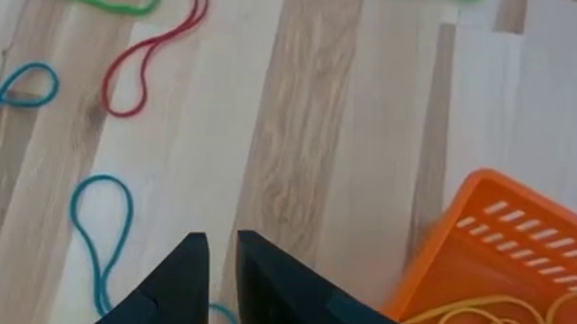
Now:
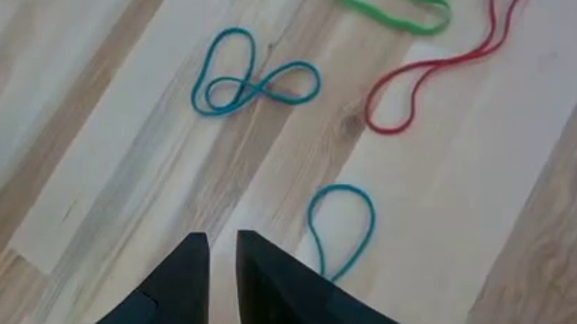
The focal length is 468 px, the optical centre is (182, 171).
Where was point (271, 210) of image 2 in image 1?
[37, 220]
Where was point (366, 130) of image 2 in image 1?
[108, 117]
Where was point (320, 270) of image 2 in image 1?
[92, 264]
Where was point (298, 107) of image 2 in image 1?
[42, 108]
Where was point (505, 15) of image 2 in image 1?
out of view
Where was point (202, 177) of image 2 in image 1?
out of view
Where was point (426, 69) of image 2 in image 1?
[148, 48]
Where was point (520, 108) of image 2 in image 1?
[230, 68]
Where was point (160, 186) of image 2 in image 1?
out of view
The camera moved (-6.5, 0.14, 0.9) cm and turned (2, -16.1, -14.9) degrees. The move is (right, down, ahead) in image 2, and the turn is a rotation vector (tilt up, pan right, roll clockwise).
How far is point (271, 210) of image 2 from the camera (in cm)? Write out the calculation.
In image 1: (37, 220)
Lens distortion: small
With the camera's turn undone = (37, 220) rotated by (-2, 16.1, 14.9) degrees = (162, 213)
Shift in x = 162 - 271 = -109 px
Pixels from centre = 162 - 182 = -20 px
Depth = (focal length · move right - pixels from centre · move ahead) / shift = (468 · (-6.5) - (-20) · 0.9) / (-109) = (-3042 - (-18)) / (-109) = -3024 / (-109) = 27.7 cm
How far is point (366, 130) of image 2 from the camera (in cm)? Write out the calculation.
In image 1: (108, 117)
Lens distortion: small
With the camera's turn undone = (108, 117) rotated by (-2, 16.1, 14.9) degrees = (253, 133)
Shift in x = 253 - 366 = -113 px
Pixels from centre = 253 - 182 = 71 px
Depth = (focal length · move right - pixels from centre · move ahead) / shift = (468 · (-6.5) - 71 · 0.9) / (-113) = (-3042 - 63.9) / (-113) = -3105.9 / (-113) = 27.5 cm
